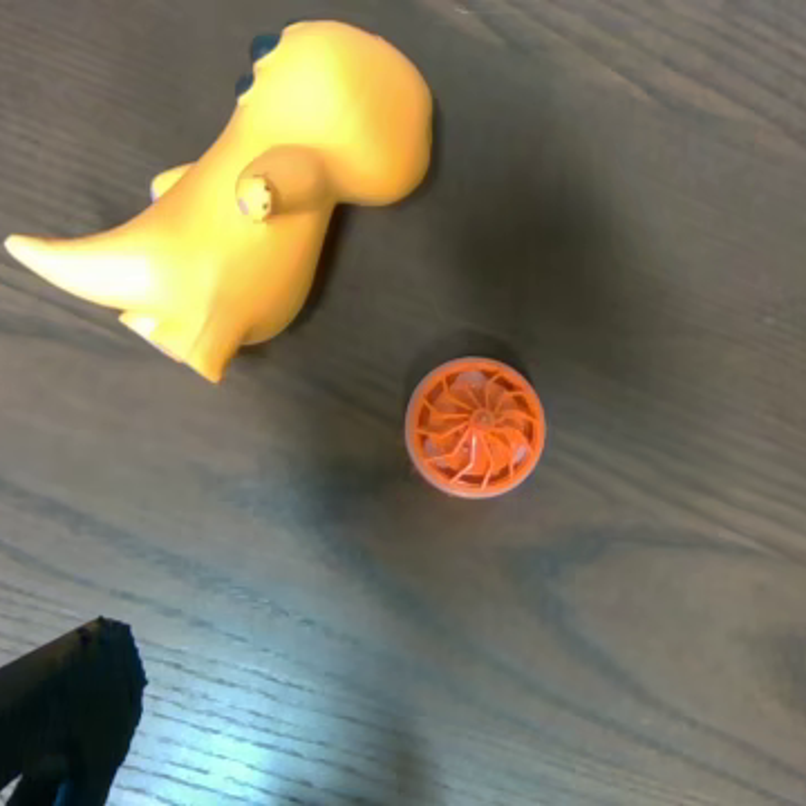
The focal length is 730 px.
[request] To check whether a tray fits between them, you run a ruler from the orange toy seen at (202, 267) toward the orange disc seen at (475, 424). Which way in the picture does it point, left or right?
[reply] right
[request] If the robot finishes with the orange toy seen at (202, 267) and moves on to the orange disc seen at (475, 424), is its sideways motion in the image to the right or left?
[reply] right
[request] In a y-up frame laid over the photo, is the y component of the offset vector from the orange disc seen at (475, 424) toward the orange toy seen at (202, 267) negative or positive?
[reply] positive
